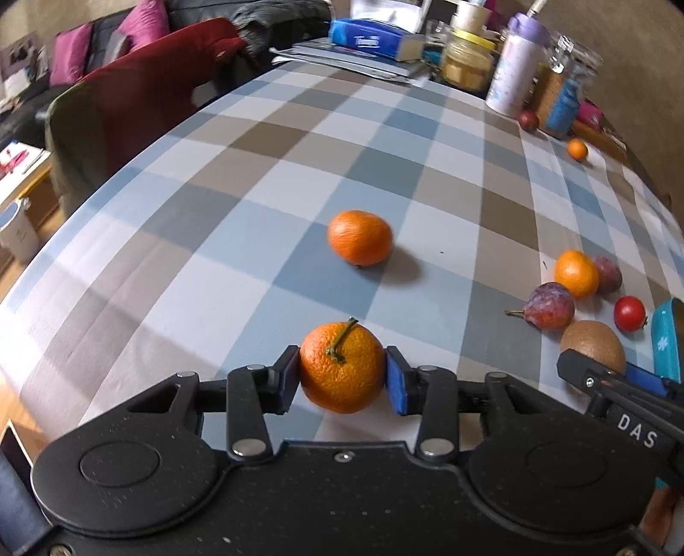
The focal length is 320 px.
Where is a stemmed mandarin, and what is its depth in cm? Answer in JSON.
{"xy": [342, 365], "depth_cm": 12.9}
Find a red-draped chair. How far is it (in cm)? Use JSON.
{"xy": [140, 85], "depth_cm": 30.9}
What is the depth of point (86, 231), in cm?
21.3
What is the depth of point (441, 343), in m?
0.193
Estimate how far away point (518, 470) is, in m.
0.048
